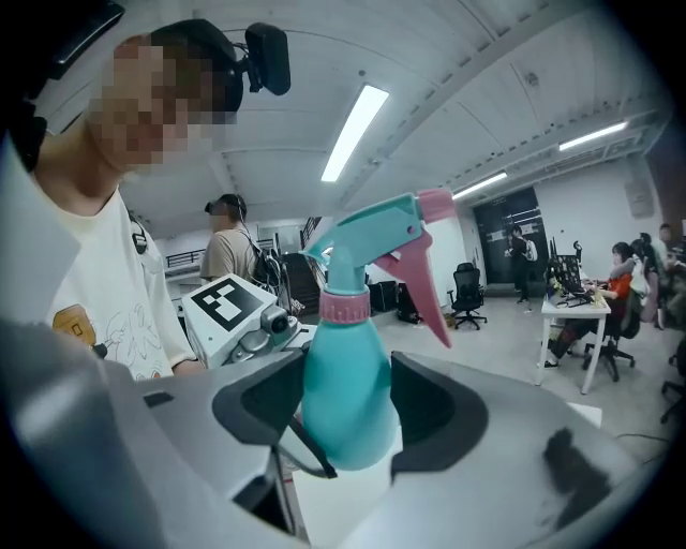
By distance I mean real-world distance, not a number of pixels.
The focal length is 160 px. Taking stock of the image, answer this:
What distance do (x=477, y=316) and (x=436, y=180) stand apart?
2841 mm

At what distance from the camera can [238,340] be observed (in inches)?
4.36

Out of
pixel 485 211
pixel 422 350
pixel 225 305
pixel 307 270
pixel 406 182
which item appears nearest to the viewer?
pixel 225 305

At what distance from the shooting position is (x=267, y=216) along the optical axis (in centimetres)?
319.6

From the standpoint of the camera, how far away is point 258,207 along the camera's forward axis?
277.2 centimetres

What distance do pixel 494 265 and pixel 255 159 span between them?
6.02 metres

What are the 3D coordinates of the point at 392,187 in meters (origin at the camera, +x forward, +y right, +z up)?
(3.002, 0.937, 1.788)

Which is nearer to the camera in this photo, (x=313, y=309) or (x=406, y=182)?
(x=406, y=182)

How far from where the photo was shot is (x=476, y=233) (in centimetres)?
399.5

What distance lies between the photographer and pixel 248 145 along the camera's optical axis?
1.33m

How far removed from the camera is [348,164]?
212.9 centimetres

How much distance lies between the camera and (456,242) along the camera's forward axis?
11.175 ft

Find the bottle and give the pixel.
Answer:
(345, 397)

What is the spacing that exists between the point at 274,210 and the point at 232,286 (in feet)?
11.47

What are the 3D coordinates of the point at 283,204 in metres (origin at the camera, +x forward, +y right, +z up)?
(2.899, -1.240, 1.378)

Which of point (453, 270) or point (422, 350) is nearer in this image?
point (422, 350)

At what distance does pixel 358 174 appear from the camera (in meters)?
2.42

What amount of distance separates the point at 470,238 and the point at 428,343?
3.33m
